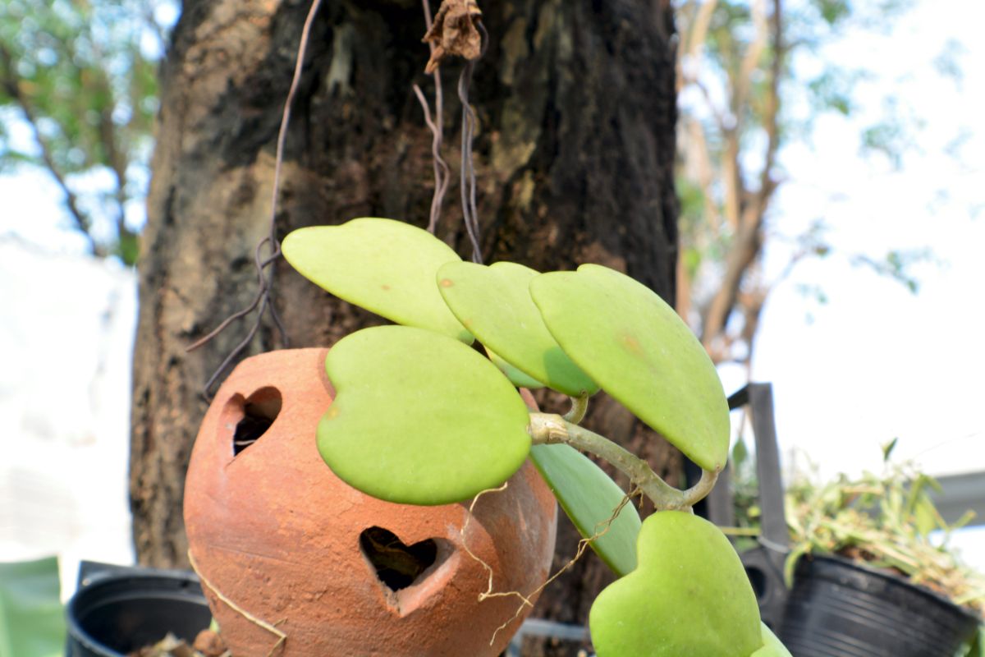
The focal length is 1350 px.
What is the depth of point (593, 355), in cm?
34.0
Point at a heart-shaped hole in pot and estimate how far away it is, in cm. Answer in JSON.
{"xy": [396, 557], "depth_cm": 43.4}
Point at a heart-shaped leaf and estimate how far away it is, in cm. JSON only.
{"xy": [419, 416], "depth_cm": 34.9}
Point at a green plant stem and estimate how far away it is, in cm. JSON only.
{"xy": [620, 460], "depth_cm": 37.4}
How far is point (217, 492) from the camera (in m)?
0.419
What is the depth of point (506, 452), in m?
0.347
